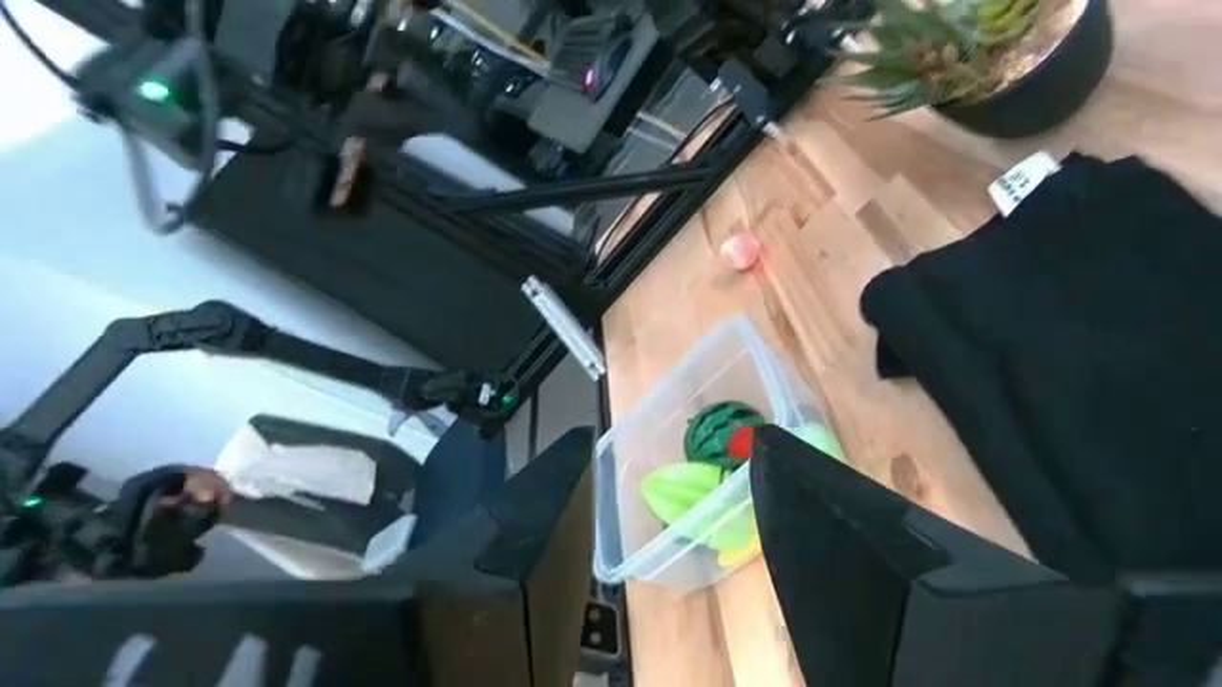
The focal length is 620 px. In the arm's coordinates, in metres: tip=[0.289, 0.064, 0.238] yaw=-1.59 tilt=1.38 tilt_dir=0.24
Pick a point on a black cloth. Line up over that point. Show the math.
Black cloth: at (1051, 321)
Where the gripper would land: below the image
Offset right in the image ≈ 0.046 m
Offset up in the image ≈ 0.175 m
Image right, in the arm's axes = (cos(yaw), sin(yaw)) = (cos(-1.59), sin(-1.59)) = (-0.019, -1.000)
Image up, in the arm's axes = (-sin(yaw), cos(yaw)) = (1.000, -0.019)
Move = offset right × image right + offset up × image up = 0.046 × (-0.019, -1.000) + 0.175 × (1.000, -0.019) = (0.174, -0.049) m
New position = tip + move = (0.289, 0.064) + (0.174, -0.049) = (0.463, 0.015) m
Distance to move = √(0.174² + (-0.049)²) = 0.181 m
Already lined up (within 0.02 m)? 0.181 ≥ 0.02, so no
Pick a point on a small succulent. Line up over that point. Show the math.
Small succulent: at (940, 39)
Where the gripper would land: below the image
Offset right in the image ≈ 0.105 m
Offset up in the image ≈ 0.319 m
Image right, in the arm's axes = (cos(yaw), sin(yaw)) = (cos(-1.59), sin(-1.59)) = (-0.019, -1.000)
Image up, in the arm's axes = (-sin(yaw), cos(yaw)) = (1.000, -0.019)
Move = offset right × image right + offset up × image up = 0.105 × (-0.019, -1.000) + 0.319 × (1.000, -0.019) = (0.317, -0.111) m
New position = tip + move = (0.289, 0.064) + (0.317, -0.111) = (0.606, -0.047) m
Distance to move = √(0.317² + (-0.111)²) = 0.336 m
Already lined up (within 0.02 m)? 0.336 ≥ 0.02, so no
